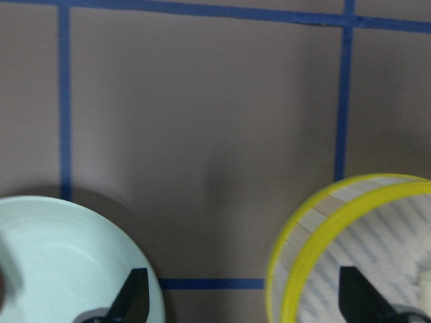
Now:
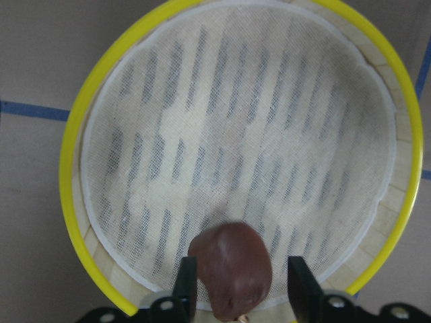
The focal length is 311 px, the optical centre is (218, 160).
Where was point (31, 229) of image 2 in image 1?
out of view
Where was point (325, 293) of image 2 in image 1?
on the gripper
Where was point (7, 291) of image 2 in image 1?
out of view
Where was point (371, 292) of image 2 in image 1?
out of view
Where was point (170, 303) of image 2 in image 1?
on the gripper
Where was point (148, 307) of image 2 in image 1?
on the gripper
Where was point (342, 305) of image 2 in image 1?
on the gripper
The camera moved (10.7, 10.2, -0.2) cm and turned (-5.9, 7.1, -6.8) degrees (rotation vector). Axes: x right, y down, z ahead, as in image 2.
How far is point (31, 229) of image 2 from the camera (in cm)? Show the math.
In image 1: out of view, so can't triangulate
Depth ≈ 30.3 cm
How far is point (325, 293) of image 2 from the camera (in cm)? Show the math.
In image 1: it moves with the camera, so can't triangulate
Depth ≈ 11.8 cm
